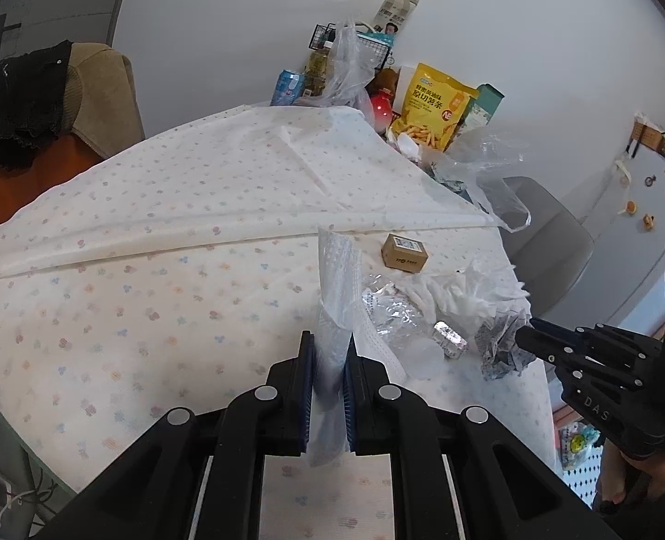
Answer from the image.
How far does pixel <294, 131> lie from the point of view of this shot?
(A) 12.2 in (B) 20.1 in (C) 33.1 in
(B)
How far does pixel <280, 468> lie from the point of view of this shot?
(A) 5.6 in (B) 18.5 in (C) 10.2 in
(A)
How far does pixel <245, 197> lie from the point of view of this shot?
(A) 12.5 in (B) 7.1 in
(A)
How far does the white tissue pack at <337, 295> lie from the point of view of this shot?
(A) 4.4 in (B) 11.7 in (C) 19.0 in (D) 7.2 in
(A)
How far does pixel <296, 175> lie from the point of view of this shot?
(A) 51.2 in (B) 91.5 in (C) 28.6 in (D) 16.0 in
(D)
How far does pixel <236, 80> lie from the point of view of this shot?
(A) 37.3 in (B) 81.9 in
(A)
